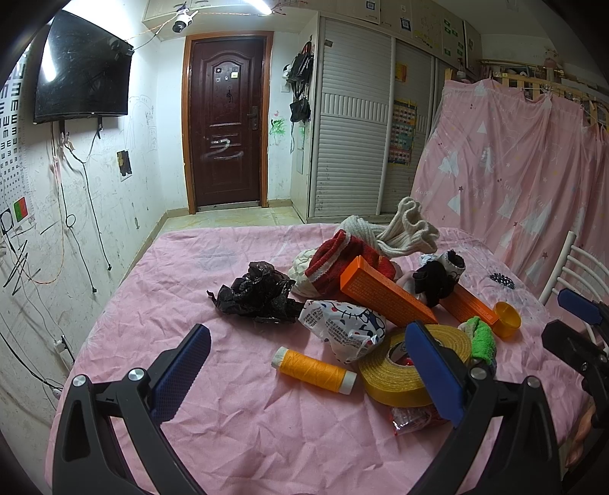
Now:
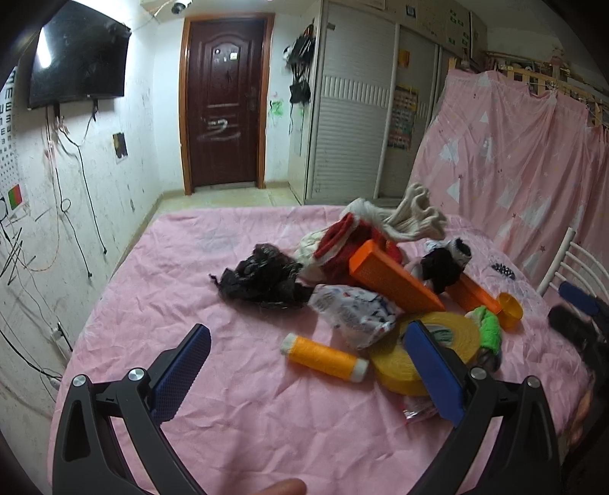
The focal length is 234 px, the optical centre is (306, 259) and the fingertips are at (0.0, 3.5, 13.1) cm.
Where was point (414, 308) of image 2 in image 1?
[405, 322]
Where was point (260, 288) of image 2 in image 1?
[255, 304]
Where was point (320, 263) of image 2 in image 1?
[312, 280]
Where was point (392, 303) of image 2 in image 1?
[382, 317]
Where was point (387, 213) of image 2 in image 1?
[380, 229]
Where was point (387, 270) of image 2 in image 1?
[377, 285]
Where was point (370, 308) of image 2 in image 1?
[357, 322]
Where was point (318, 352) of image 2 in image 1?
[307, 365]
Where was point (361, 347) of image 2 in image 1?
[349, 360]
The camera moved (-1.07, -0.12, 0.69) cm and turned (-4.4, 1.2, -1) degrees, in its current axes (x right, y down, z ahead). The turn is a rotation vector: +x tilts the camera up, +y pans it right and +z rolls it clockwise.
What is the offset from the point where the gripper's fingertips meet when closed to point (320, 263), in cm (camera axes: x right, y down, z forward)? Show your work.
In image 1: (312, 280)
Lens distortion: small
Corrected for the turn = (312, 280) rotated by (4.4, -1.2, 1) degrees = (307, 262)
Shift in x = 307 − 320 = -13 px
Pixels from centre = 307 − 306 = 1 px
Depth = (focal length × move right − pixels from centre × move ahead) / shift = (234 × (-1.07) − 1 × 0.69) / (-13) = (-250.38 − 0.69) / (-13) = -251.07 / (-13) = 19.3 cm
Right of the camera = (x − centre x) × depth / focal length = (320 − 306) × 19.3 / 234 = 1.2 cm
Down from the camera = (y − centre y) × depth / focal length = (263 − 259) × 19.3 / 234 = 0.3 cm
Offset = (right, down, depth) − fingertips = (1.2, 0.3, 19.3) − (0.0, 3.5, 13.1) = (1.2, -3.2, 6.2) cm
If I closed now, would that point be between the fingertips? no
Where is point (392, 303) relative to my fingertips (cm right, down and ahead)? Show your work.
In image 1: (382, 317)
Lens distortion: small
Corrected for the turn = (382, 317) rotated by (4.4, -1.2, 1) degrees = (375, 299)
Shift in x = 375 − 392 = -17 px
Pixels from centre = 375 − 306 = 69 px
Depth = (focal length × move right − pixels from centre × move ahead) / shift = (234 × (-1.07) − 69 × 0.69) / (-17) = (-250.38 − 47.61) / (-17) = -297.99 / (-17) = 17.5 cm
Right of the camera ≈ 6.9 cm
Down from the camera ≈ 3.5 cm
Offset = (right, down, depth) − fingertips = (6.9, 3.5, 17.5) − (0.0, 3.5, 13.1) = (6.9, 0.0, 4.4) cm
If I closed now, would that point be between the fingertips? no
